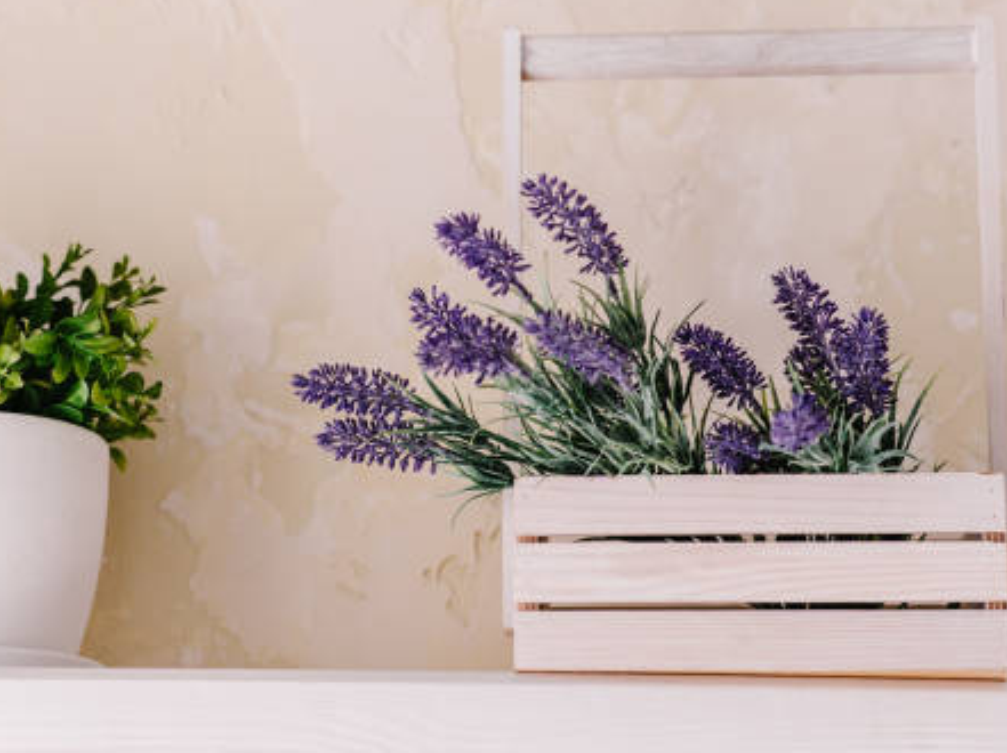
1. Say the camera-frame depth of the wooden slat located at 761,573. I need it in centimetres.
Maybe 132.0cm.
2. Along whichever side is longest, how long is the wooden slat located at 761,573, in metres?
I make the wooden slat located at 761,573 about 0.228m.
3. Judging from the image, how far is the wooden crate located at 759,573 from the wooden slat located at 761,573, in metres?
It's about 0.001m.
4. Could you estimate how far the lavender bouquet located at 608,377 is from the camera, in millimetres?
I'd estimate 1383mm.
